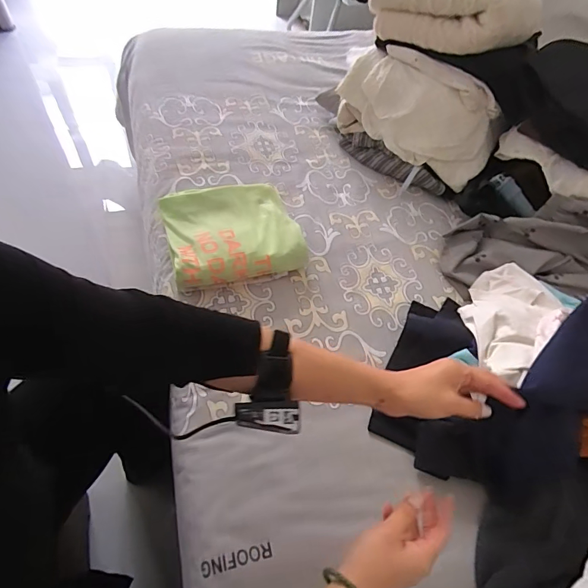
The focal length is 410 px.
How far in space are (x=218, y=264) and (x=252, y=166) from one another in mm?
315

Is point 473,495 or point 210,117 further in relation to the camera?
point 210,117

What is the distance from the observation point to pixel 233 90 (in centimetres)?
101.3

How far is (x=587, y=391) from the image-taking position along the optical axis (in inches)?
20.95

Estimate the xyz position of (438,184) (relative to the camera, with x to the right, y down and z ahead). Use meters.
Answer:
(0.303, -0.231, 0.853)

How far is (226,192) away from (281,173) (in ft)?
0.566

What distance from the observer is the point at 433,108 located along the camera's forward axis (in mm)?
787

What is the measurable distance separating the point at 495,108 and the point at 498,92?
3.9 centimetres

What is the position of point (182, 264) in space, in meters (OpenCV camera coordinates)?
(-0.171, -0.046, 0.622)

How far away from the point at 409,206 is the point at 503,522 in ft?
1.924

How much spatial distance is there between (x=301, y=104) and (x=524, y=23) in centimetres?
48.5

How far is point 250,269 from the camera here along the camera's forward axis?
0.659m

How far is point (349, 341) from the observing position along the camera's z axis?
660mm

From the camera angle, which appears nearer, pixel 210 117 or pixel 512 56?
pixel 512 56

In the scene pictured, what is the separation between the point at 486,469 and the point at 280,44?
1.140 meters

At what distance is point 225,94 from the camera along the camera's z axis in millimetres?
1020

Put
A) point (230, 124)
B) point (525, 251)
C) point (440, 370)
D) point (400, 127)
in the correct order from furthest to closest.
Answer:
point (230, 124)
point (400, 127)
point (525, 251)
point (440, 370)

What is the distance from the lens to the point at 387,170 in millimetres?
892

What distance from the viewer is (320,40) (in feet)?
3.878

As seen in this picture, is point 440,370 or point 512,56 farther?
point 512,56

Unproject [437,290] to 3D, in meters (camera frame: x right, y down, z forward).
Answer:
(0.261, -0.007, 0.736)

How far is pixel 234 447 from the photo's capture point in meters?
0.546

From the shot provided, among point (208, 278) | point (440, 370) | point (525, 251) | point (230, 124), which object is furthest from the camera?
point (230, 124)
